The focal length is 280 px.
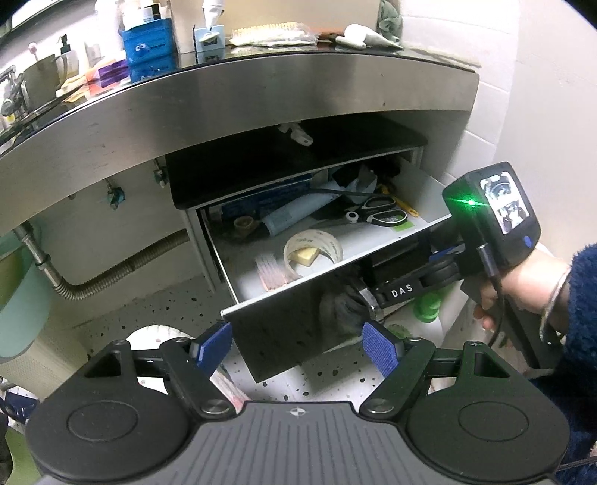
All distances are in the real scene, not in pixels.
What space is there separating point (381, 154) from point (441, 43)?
261 millimetres

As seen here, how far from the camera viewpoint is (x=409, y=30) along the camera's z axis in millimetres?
382

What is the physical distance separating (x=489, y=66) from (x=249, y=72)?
15.43 inches

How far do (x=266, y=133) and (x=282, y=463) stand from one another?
1.663 ft

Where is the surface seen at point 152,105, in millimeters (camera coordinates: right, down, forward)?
(-117, -121, 176)

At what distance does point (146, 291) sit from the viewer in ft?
3.122

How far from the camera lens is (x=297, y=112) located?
0.248 metres

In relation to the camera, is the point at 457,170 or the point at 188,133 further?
the point at 457,170

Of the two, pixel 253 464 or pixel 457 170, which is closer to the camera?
pixel 253 464

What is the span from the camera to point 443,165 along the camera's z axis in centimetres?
48.5

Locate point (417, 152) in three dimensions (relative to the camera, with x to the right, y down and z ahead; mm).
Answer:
(239, -212, 500)

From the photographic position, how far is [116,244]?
2.430ft

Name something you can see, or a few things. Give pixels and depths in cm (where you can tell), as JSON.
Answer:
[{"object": "pink strip", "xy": [272, 271]}, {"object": "tape roll", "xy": [313, 248]}, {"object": "mug", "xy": [45, 75]}, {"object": "blue box", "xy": [149, 41], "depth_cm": 32.3}, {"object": "corrugated pipe", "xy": [112, 276], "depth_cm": 57.1}, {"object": "steel counter", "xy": [261, 97], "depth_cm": 22.0}]

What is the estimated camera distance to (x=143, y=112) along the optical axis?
0.577ft

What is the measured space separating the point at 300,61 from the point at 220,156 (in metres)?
0.250

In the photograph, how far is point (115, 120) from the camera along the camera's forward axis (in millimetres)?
166

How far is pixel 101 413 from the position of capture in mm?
46

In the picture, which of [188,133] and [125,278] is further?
[125,278]
